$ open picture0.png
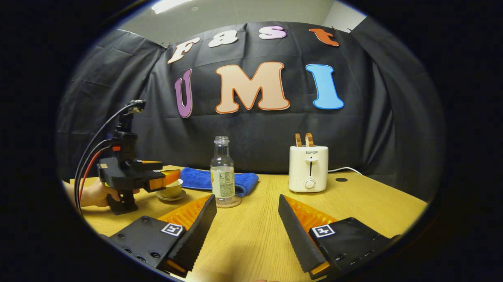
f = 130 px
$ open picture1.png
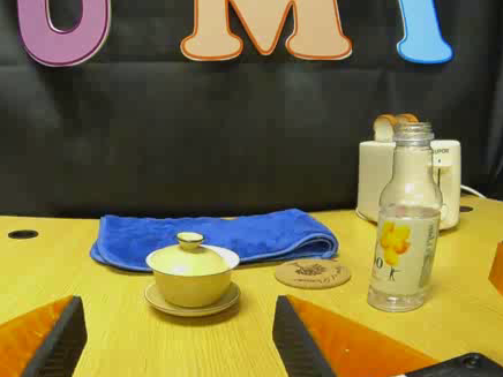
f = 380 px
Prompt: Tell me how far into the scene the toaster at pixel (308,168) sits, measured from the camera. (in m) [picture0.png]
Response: Along the camera's viewing axis, the toaster at pixel (308,168) is 0.341 meters out.

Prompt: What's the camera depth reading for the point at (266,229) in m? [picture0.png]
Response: In camera coordinates, the point at (266,229) has a depth of 0.190 meters.

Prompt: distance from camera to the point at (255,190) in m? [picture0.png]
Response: The camera's distance to the point at (255,190) comes out to 0.420 meters.

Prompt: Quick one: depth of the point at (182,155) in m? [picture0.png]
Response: The camera's distance to the point at (182,155) comes out to 0.709 meters.

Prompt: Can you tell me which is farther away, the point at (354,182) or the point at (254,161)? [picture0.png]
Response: As for the point at (354,182) and the point at (254,161), the farther away is the point at (254,161).

